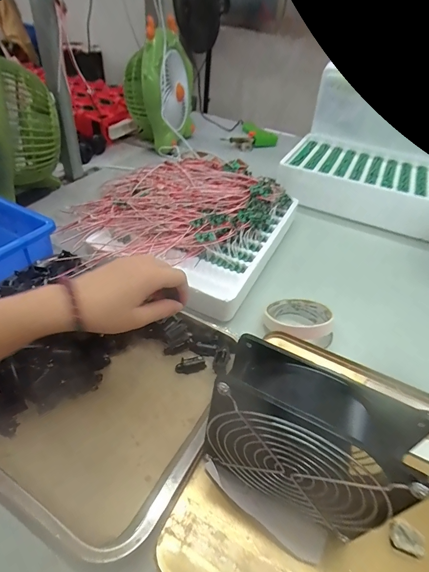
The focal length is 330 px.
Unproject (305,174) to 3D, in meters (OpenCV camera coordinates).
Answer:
(0.188, -0.230, 0.678)

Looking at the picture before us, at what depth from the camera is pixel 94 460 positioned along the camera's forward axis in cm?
31.6

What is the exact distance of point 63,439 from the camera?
32.6 centimetres

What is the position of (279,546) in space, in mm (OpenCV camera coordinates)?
(45, 181, 229)

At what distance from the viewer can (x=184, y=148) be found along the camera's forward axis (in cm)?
94.3

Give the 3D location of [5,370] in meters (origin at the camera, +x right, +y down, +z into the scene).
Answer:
(-0.216, 0.087, 0.340)

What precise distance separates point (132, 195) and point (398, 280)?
1.576 feet

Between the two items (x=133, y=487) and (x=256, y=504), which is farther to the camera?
(x=133, y=487)

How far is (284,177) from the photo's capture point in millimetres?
693

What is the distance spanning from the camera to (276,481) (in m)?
0.221

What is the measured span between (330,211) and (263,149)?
41.0 centimetres

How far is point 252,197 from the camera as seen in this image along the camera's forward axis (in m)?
0.598

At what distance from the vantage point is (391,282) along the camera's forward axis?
22.35 inches

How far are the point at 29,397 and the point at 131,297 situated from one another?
6.52 inches

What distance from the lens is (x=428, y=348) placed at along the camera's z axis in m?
0.557

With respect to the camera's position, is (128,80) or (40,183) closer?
(40,183)

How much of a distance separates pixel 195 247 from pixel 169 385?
0.220 m

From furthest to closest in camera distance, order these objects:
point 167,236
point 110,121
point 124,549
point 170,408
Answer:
point 110,121
point 167,236
point 170,408
point 124,549

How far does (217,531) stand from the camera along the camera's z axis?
0.232m

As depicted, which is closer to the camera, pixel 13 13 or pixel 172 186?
pixel 172 186

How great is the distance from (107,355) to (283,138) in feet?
2.914

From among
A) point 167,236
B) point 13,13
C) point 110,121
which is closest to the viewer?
point 167,236

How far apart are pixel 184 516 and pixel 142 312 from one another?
0.168 meters
